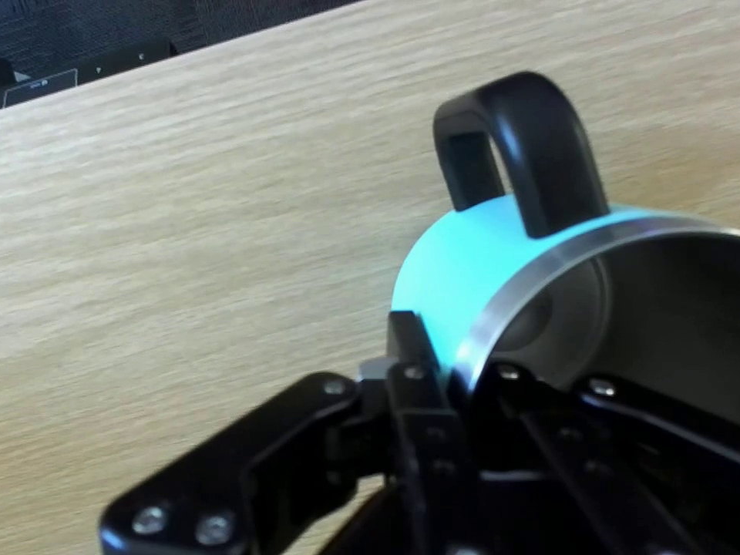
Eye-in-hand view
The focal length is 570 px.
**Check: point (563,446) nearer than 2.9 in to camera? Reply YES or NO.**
NO

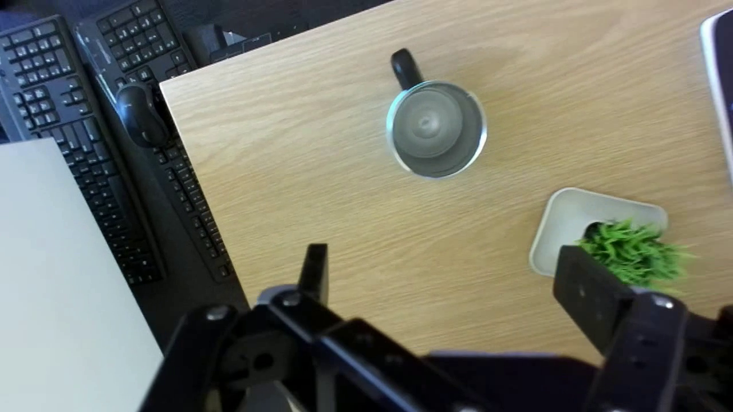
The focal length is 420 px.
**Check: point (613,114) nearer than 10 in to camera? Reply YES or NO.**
NO

